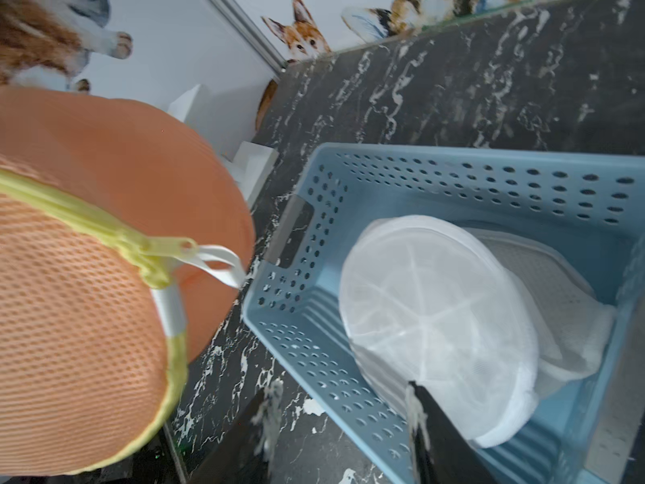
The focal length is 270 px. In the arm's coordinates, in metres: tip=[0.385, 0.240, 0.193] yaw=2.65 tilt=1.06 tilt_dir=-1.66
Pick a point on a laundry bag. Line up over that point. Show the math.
Laundry bag: at (71, 293)
Going straight down, the gripper lands at: (455, 397)
Gap right in the picture ≈ -0.081 m
Gap up in the picture ≈ 0.034 m
Picture right, in the arm's axes = (cos(yaw), sin(yaw)) = (cos(2.65), sin(2.65)) = (-0.882, 0.472)
Picture up, in the arm's axes = (-sin(yaw), cos(yaw)) = (-0.472, -0.882)
Move = gap right · picture right + gap up · picture up = -0.081 · (-0.882, 0.472) + 0.034 · (-0.472, -0.882) = (0.055, -0.068) m
Goal = tip + move = (0.385, 0.240) + (0.055, -0.068) = (0.440, 0.172) m
Distance to move = √(0.055² + (-0.068)²) = 0.087 m
Lined up before the move (within 0.02 m)? 0.087 ≥ 0.02, so no
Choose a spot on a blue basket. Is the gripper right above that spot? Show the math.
Blue basket: at (471, 175)
Going straight down, the gripper lands at: (455, 397)
Gap right in the picture ≈ 0.046 m
Gap up in the picture ≈ 0.157 m
Picture right, in the arm's axes = (cos(yaw), sin(yaw)) = (cos(2.65), sin(2.65)) = (-0.882, 0.472)
Picture up, in the arm's axes = (-sin(yaw), cos(yaw)) = (-0.472, -0.882)
Move = gap right · picture right + gap up · picture up = 0.046 · (-0.882, 0.472) + 0.157 · (-0.472, -0.882) = (-0.115, -0.117) m
Goal = tip + move = (0.385, 0.240) + (-0.115, -0.117) = (0.270, 0.123) m
Distance to move = √((-0.115)² + (-0.117)²) = 0.164 m
Lined up (within 0.02 m)? 0.164 ≥ 0.02, so no
